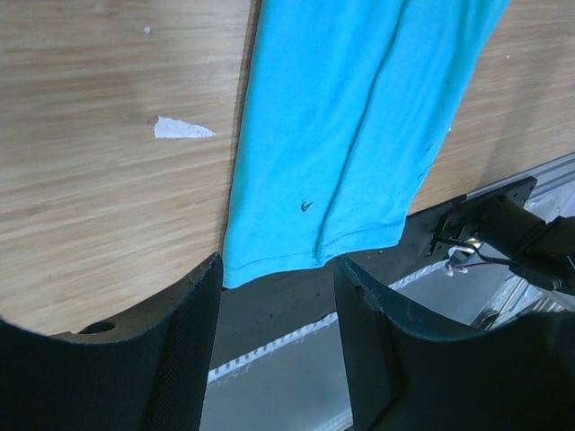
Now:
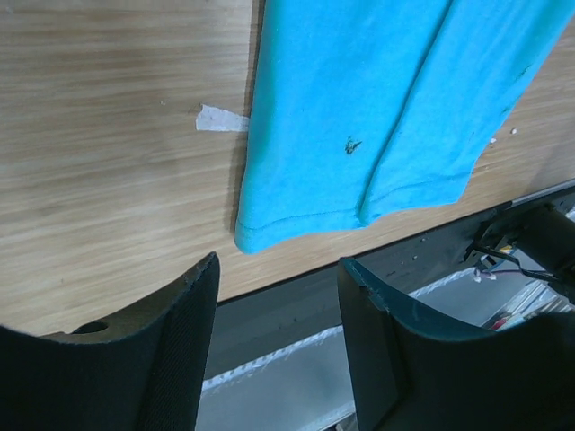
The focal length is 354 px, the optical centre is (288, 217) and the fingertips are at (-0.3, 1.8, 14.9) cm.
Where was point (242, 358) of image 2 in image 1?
[225, 356]
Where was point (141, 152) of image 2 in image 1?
[110, 158]
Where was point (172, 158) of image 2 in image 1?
[137, 162]
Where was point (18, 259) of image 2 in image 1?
[11, 255]
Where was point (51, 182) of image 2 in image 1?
[36, 186]
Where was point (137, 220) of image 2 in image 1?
[111, 218]
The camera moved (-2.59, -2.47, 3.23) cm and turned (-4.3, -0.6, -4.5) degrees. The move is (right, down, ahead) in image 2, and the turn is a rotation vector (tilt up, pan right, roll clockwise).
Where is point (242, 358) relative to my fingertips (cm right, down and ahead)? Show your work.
Match in image 1: (225, 356)
Lens distortion: small
With the camera's turn undone = (225, 356) rotated by (4.3, 0.6, 4.5) degrees = (221, 321)
Shift in y = 321 − 358 = -37 px
Pixels from centre = 321 − 217 = 104 px
Depth = (focal length × move down − pixels from centre × move ahead) ÷ shift = (354 × (-2.47) − 104 × 3.23) ÷ (-37) = (-874.38 − 335.92) ÷ (-37) = -1210.3 ÷ (-37) = 32.7 cm
Right of the camera = (x − centre x) × depth ÷ focal length = (242 − 288) × 32.7 ÷ 354 = -4.2 cm
Down from the camera = (y − centre y) × depth ÷ focal length = (358 − 217) × 32.7 ÷ 354 = 13.0 cm
Offset = (right, down, depth) − fingertips = (-4.2, 13.0, 32.7) − (-0.3, 1.8, 14.9) = (-3.9, 11.2, 17.8) cm
Between the fingers? no
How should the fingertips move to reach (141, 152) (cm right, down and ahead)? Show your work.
Match in image 1: (110, 158)
Lens distortion: small
With the camera's turn undone = (110, 158) rotated by (4.3, 0.6, 4.5) degrees = (118, 117)
Shift in y = 117 − 152 = -35 px
Pixels from centre = 117 − 217 = -100 px
Depth = (focal length × move down − pixels from centre × move ahead) ÷ shift = (354 × (-2.47) − (-100) × 3.23) ÷ (-35) = (-874.38 − (-323)) ÷ (-35) = -551.38 ÷ (-35) = 15.8 cm
Right of the camera = (x − centre x) × depth ÷ focal length = (141 − 288) × 15.8 ÷ 354 = -6.6 cm
Down from the camera = (y − centre y) × depth ÷ focal length = (152 − 217) × 15.8 ÷ 354 = -2.9 cm
Offset = (right, down, depth) − fingertips = (-6.6, -2.9, 15.8) − (-0.3, 1.8, 14.9) = (-6.3, -4.7, 0.9) cm
Between the fingers? no
